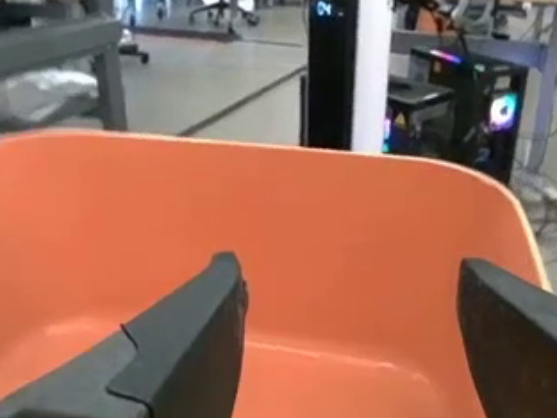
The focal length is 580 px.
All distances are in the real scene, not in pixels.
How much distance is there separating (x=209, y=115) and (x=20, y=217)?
115.09 inches

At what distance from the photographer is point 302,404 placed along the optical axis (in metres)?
0.29

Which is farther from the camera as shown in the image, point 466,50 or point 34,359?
point 466,50

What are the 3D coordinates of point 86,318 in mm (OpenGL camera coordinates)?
(-113, -65, -354)

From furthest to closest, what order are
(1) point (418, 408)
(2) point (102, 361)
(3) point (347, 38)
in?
(3) point (347, 38), (1) point (418, 408), (2) point (102, 361)

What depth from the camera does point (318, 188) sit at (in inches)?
11.53

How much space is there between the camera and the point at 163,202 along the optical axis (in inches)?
12.62

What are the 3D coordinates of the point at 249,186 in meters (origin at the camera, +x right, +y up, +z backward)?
(-0.015, 0.012, -0.304)

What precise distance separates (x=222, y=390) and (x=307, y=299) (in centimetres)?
23.2

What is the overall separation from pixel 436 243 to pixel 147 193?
156 mm

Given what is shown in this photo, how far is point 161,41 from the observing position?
5.00 m

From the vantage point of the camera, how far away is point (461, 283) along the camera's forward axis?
104 millimetres

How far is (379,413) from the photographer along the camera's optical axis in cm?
28.3

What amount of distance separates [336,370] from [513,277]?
0.23 meters

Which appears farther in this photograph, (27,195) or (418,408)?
(27,195)

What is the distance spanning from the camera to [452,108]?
1.98 m

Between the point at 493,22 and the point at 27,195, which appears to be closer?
the point at 27,195

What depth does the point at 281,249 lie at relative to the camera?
0.31 meters

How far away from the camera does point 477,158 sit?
207.9 centimetres

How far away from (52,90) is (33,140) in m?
1.70

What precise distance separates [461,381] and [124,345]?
24.4cm

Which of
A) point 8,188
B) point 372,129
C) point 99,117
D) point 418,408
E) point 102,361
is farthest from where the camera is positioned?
point 99,117

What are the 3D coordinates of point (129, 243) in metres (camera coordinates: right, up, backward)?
(-0.084, -0.019, -0.335)
